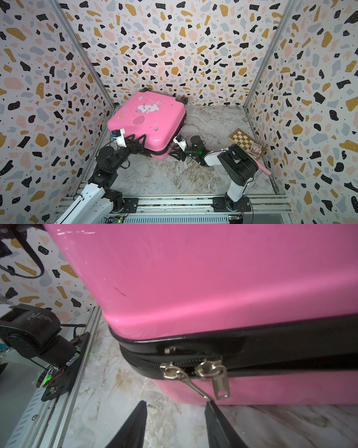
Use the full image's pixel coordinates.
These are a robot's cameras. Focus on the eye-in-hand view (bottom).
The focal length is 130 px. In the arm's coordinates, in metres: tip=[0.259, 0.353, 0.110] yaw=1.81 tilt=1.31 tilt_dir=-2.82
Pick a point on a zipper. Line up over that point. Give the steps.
Zipper: pixel (271, 350)
Where the gripper would land: (199, 436)
Offset right in the picture ≈ 0.061 m
Offset up in the picture ≈ 0.007 m
Picture right, in the arm's axes = (cos(yaw), sin(yaw)) = (cos(1.81), sin(1.81)) = (-0.237, 0.972)
Picture up, in the arm's axes = (-sin(yaw), cos(yaw)) = (-0.972, -0.237)
Move = offset right * picture right + offset up * picture up = 0.061 * (-0.237, 0.972) + 0.007 * (-0.972, -0.237) = (-0.021, 0.058) m
New position = tip + move = (0.259, 0.353) + (-0.021, 0.058) = (0.238, 0.411) m
Length of the move = sqrt((-0.021)^2 + 0.058^2) = 0.062 m
Lined up before the move (within 0.02 m)? 0.062 >= 0.02, so no
